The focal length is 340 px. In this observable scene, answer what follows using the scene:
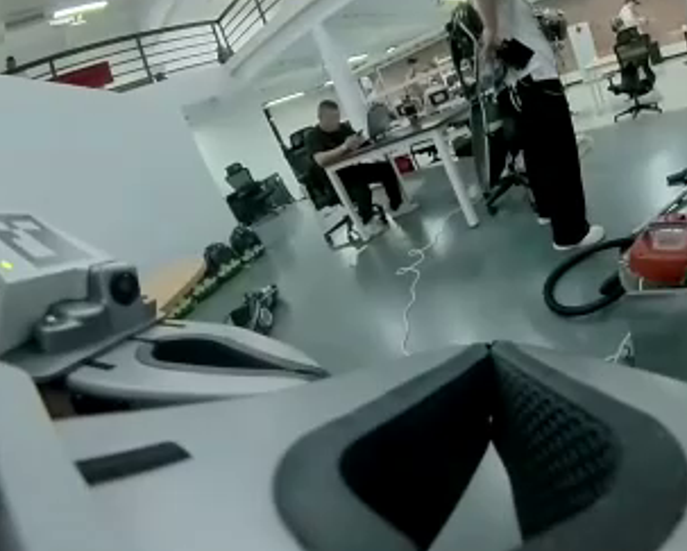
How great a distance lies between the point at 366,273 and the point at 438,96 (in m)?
2.649

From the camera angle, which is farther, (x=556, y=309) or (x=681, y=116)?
(x=681, y=116)

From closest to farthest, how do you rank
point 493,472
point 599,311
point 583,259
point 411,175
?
point 493,472 → point 599,311 → point 583,259 → point 411,175

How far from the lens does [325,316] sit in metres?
2.293

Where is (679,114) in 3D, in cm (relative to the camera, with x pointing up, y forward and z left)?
(133.0, 182.9, -294.2)

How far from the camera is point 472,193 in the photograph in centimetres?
278.8

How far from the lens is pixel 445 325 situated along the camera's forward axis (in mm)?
1588

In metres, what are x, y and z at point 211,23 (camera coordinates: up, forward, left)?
(4.242, 5.491, 2.778)

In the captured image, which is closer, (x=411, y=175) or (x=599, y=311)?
(x=599, y=311)

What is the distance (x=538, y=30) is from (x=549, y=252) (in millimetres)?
1121

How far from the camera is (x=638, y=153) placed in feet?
5.807

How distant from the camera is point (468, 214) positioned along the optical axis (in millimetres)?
2221

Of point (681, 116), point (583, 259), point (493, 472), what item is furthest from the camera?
point (681, 116)

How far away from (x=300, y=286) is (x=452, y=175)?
149.9cm

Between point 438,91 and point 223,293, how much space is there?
333.8cm

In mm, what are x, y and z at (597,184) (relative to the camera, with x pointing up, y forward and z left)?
(535, 1773, -1636)

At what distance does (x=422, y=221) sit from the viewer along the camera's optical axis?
9.294ft

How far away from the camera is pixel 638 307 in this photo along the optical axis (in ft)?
1.951

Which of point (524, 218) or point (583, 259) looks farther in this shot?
point (524, 218)

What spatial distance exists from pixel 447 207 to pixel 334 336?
148.2 cm

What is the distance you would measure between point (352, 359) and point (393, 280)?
2.148 feet

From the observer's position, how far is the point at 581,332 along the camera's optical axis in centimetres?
107.8

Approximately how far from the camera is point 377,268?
2493mm
